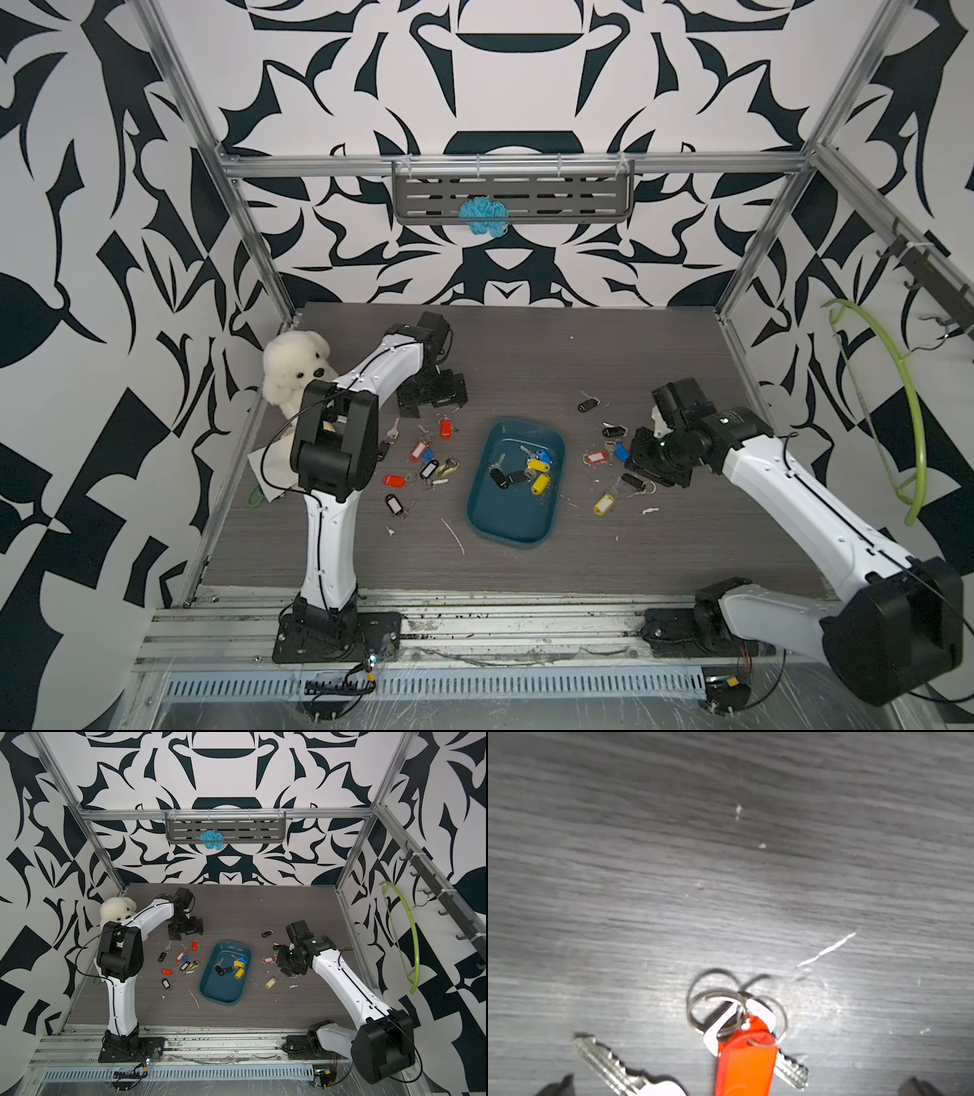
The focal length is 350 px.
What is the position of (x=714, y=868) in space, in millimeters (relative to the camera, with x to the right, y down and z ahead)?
(-5, -13, 107)

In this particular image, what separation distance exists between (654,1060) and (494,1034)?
54mm

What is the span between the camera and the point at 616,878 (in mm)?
104

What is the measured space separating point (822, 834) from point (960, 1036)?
0.359 feet

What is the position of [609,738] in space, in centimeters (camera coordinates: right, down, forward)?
(-3.1, -4.3, 9.0)

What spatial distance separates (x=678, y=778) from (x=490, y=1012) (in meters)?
0.093

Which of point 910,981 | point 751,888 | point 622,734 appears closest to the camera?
point 622,734

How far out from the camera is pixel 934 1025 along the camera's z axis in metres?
0.146

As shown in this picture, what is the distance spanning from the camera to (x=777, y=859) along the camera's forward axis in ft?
0.359

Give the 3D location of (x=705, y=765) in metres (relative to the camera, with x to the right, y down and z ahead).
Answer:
(-0.007, -0.038, 0.096)

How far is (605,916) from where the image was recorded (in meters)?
0.108

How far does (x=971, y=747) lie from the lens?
0.105 meters

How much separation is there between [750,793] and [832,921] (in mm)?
50

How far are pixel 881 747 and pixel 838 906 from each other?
47mm

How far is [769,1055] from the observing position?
0.424ft

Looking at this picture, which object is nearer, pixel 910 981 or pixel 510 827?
pixel 510 827

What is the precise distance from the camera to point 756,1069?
0.132 meters

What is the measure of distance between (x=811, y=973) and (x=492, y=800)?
11.0cm

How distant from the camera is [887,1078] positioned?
0.506ft

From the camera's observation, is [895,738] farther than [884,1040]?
No

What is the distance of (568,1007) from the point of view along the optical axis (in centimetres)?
11.8

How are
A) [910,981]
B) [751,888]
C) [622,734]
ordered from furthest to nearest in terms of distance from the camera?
1. [910,981]
2. [751,888]
3. [622,734]
